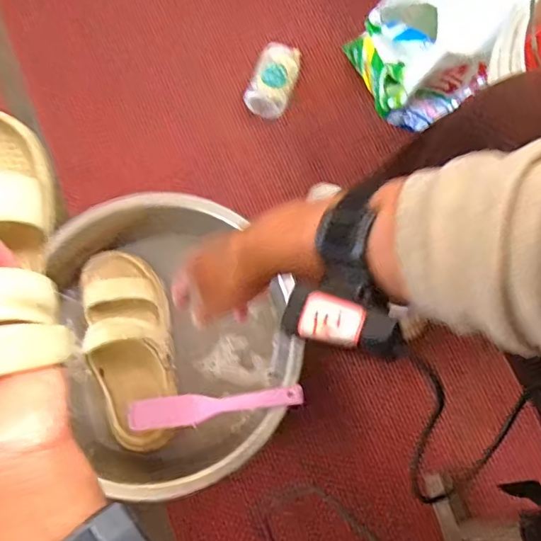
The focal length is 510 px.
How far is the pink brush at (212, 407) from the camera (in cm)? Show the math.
Opposite edges: (128, 416), (304, 399)
True size parallel to the image plane ≈ 21.7 cm
Apparent size = √((304 - 128)² + (416 - 399)²) = 177 px
Depth = focal length · true size / apparent size = 510 · 21.7 / 177 = 62.5 cm
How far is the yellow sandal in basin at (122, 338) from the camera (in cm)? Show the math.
Opposite edges: (119, 251), (137, 451)
True size parallel to the image plane ≈ 26.3 cm
Apparent size = √((137 - 119)² + (451 - 251)²) = 201 px
Depth = focal length · true size / apparent size = 510 · 26.3 / 201 = 66.7 cm
